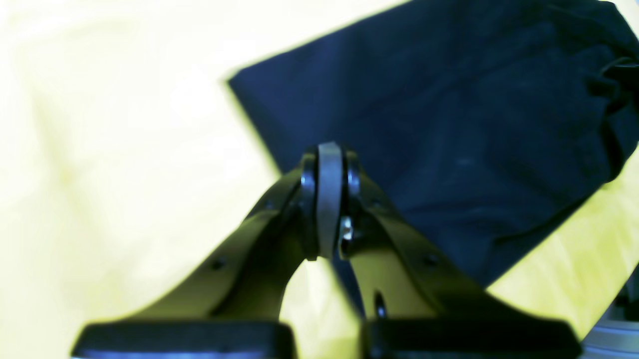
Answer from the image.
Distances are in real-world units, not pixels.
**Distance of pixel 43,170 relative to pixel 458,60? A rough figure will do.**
33 centimeters.

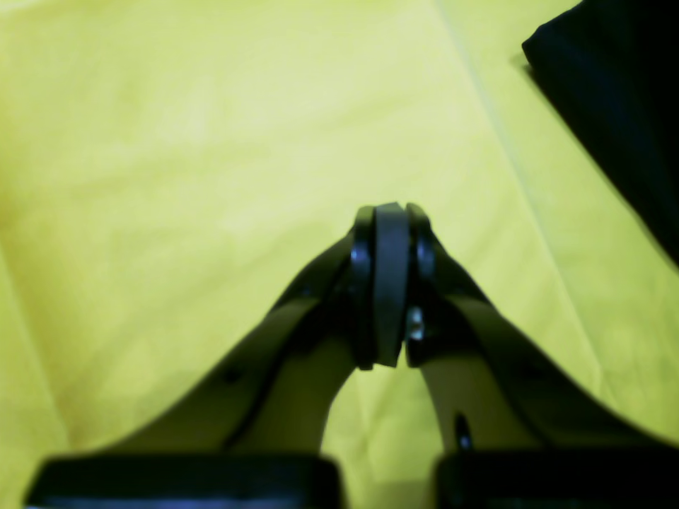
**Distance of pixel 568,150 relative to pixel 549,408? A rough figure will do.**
22 centimeters.

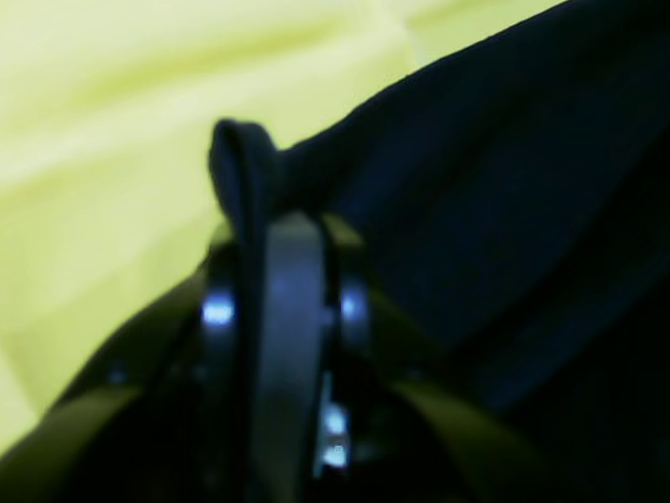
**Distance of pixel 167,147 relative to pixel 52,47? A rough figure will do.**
5 centimeters.

